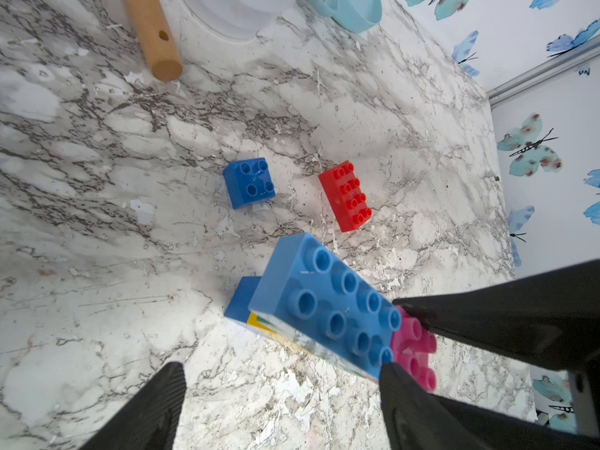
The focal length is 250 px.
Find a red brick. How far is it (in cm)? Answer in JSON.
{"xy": [345, 196], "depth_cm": 26.0}
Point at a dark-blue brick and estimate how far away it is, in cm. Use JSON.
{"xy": [249, 182], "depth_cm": 19.8}
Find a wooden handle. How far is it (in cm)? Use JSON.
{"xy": [155, 42], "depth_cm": 16.4}
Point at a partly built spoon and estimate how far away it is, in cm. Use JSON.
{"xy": [325, 300], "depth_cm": 9.0}
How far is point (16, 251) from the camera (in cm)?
13.4
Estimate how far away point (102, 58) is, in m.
0.170
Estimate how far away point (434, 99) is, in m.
0.467
